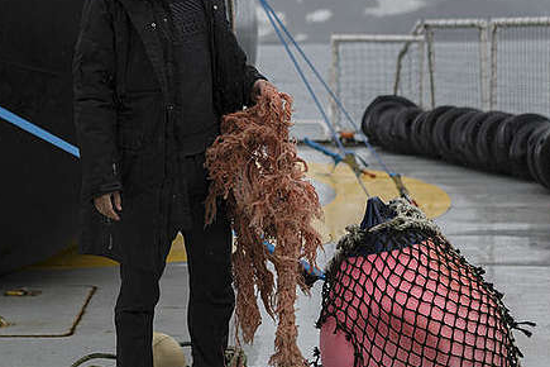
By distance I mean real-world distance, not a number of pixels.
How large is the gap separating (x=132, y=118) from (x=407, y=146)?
10.5m

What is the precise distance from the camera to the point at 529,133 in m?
11.2

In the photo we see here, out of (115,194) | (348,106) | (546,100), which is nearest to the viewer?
(115,194)

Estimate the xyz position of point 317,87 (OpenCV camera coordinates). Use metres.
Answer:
(1.91, -4.28, 47.03)

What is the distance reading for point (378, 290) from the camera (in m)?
4.03

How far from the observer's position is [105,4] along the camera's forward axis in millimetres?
3828

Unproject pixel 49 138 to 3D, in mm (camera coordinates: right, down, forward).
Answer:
(-1142, -226, 5281)

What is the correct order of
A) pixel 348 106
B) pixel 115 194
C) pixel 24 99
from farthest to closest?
pixel 348 106, pixel 24 99, pixel 115 194

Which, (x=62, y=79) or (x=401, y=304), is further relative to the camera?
(x=62, y=79)

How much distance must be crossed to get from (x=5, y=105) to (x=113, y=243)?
5.30 ft

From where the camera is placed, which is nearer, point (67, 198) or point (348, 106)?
point (67, 198)

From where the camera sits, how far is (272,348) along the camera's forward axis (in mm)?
5202

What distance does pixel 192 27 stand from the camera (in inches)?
156

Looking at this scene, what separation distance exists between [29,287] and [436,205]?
15.1ft

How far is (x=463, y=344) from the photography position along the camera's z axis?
156 inches

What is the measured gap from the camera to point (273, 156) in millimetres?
4005

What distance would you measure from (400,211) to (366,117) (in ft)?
36.0

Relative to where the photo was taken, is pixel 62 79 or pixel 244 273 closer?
pixel 244 273

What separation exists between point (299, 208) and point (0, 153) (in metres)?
1.91

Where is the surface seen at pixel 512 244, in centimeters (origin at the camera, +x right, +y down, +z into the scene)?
(173, 44, 785)

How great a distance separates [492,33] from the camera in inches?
564

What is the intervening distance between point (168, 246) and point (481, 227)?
5.05 meters

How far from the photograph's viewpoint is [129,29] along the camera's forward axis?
3.87 m
